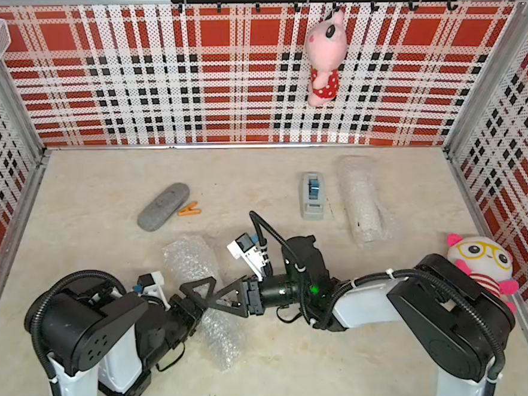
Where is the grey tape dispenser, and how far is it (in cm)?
(313, 185), 108.1 cm
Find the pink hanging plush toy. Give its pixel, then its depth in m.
(324, 48), 0.924 m
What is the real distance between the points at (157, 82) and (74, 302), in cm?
72.1
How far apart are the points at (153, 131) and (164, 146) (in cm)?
5.6
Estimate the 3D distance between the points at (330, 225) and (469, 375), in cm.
59.4
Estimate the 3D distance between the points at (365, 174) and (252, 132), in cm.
35.5
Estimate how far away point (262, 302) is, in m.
0.80
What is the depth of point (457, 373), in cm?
51.2
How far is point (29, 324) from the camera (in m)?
0.52
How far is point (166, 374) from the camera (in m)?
0.85
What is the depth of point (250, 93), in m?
1.16
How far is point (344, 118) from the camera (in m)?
1.24
